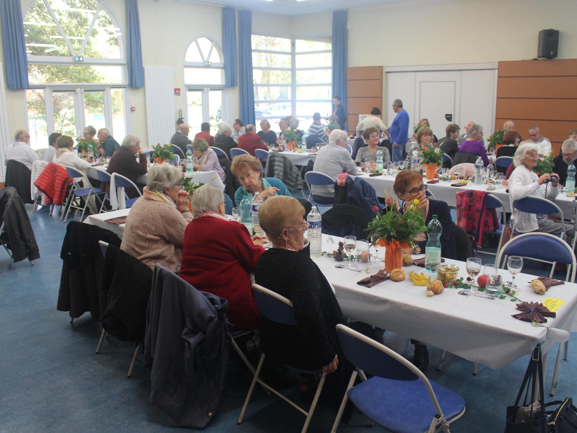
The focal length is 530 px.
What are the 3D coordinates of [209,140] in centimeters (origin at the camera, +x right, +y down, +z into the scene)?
(-144, -138, 962)

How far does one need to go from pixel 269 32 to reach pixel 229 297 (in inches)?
496

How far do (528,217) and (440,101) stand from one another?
8062 millimetres

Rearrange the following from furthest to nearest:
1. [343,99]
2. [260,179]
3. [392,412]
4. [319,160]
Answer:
[343,99], [319,160], [260,179], [392,412]

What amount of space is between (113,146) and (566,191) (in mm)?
6944

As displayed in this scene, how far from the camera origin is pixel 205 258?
9.80 ft

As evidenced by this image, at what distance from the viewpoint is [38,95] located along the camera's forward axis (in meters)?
10.4

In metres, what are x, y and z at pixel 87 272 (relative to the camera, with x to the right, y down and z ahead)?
(-1.45, 0.40, 3.80)

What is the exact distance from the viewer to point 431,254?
10.0 ft

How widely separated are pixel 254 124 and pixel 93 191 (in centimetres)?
758

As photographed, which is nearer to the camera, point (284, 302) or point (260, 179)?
point (284, 302)

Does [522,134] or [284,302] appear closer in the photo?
[284,302]

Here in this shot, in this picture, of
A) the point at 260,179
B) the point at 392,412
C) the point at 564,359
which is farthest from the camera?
the point at 260,179

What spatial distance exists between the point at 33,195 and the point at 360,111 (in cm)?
863

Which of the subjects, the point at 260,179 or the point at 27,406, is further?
the point at 260,179

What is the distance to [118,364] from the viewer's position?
11.8 ft

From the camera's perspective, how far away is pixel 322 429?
2.82m

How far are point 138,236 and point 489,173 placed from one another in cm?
433

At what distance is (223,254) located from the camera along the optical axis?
2974 mm

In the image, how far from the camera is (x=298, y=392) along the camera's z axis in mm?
3171

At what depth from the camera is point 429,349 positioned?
3676mm

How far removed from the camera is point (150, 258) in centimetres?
350

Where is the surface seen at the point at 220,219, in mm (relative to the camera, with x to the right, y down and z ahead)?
(-382, 18, 2995)
